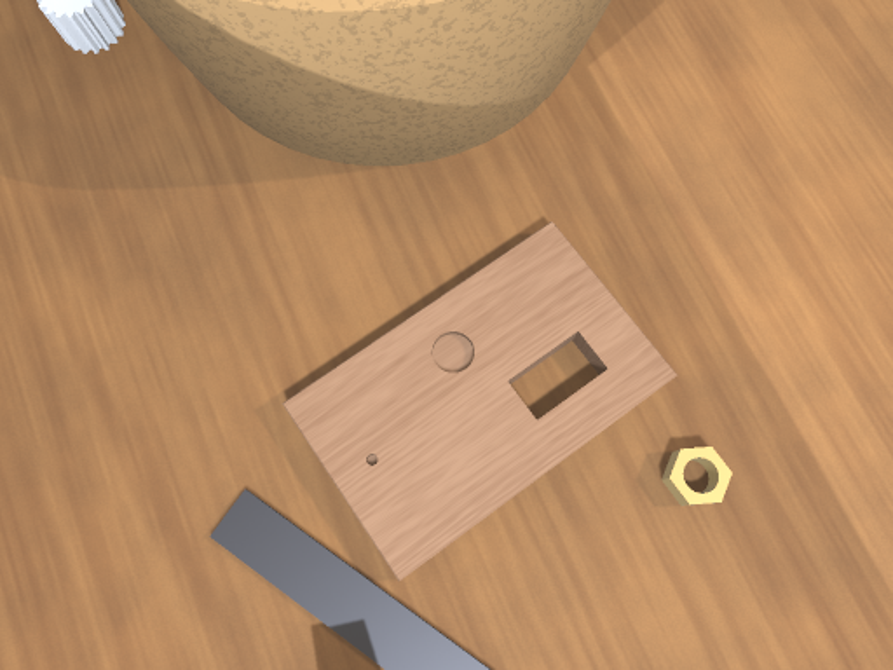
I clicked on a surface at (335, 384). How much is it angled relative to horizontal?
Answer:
0 degrees
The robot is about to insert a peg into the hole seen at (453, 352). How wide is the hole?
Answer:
1.5 cm
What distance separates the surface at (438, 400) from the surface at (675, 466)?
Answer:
8.6 cm
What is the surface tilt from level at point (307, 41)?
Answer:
86 degrees
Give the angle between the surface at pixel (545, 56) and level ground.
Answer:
82 degrees
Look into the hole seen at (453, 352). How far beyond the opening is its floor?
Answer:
0.4 cm
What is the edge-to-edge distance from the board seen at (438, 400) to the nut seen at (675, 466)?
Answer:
2.1 cm
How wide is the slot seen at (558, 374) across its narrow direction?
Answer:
1.7 cm
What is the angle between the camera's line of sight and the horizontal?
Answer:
75 degrees
